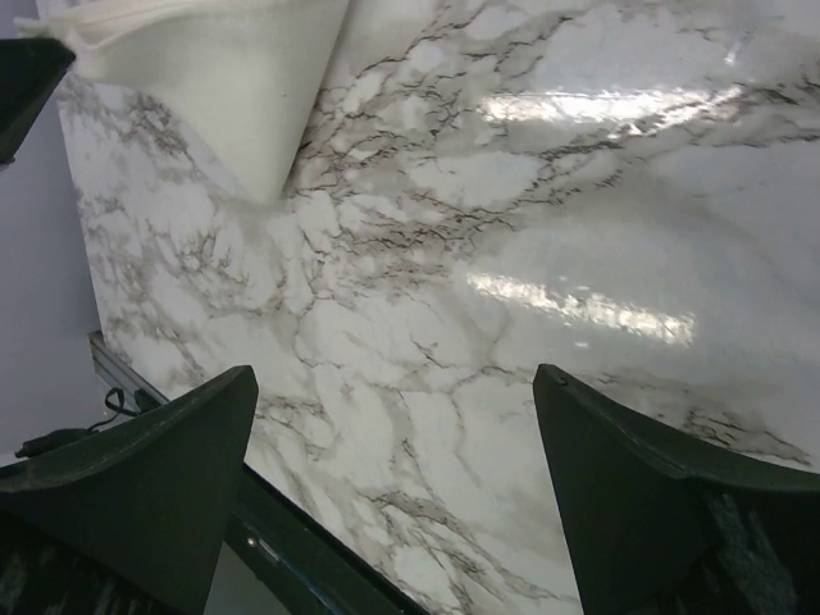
Measured along the approach axis, the fingertips are short of the rolled-up cream cloth napkin at (237,67) by 0.191 m.
The off-center distance of the rolled-up cream cloth napkin at (237,67) from the gripper centerline is 0.087 m left.
